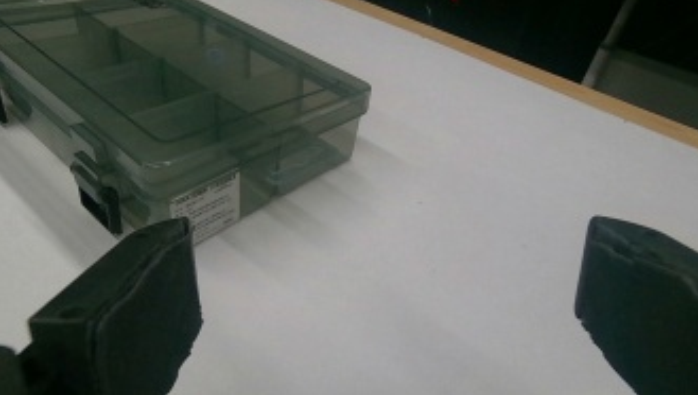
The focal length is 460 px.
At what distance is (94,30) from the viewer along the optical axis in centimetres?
28.9

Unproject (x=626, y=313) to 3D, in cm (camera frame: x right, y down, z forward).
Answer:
(4.7, 1.9, 7.7)

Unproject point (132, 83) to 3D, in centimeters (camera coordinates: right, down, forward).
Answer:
(-11.6, -6.1, 24.6)

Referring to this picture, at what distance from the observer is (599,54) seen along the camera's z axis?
1488 millimetres

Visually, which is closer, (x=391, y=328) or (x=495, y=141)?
(x=391, y=328)

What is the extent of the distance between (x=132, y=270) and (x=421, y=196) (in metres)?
0.204

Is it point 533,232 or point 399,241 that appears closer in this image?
point 399,241

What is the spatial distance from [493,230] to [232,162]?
14.0cm

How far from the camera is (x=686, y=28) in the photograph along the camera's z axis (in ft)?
4.655

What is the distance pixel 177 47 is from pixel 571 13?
1653 mm

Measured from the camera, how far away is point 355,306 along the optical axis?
0.629ft

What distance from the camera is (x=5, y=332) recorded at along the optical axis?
15.9 cm

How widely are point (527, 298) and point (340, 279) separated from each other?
3.41 inches

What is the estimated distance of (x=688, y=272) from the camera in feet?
0.222

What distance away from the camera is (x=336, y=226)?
230mm

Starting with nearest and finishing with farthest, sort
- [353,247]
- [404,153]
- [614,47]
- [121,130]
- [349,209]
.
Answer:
[121,130]
[353,247]
[349,209]
[404,153]
[614,47]

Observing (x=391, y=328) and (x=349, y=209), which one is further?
(x=349, y=209)

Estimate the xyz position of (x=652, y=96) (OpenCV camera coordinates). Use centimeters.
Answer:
(96.9, -32.1, 148.1)

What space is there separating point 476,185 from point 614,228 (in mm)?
196

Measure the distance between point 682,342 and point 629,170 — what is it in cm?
29.3

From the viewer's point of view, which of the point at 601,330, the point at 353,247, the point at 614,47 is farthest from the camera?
the point at 614,47

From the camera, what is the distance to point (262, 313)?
182mm

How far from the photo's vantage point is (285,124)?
0.209 metres
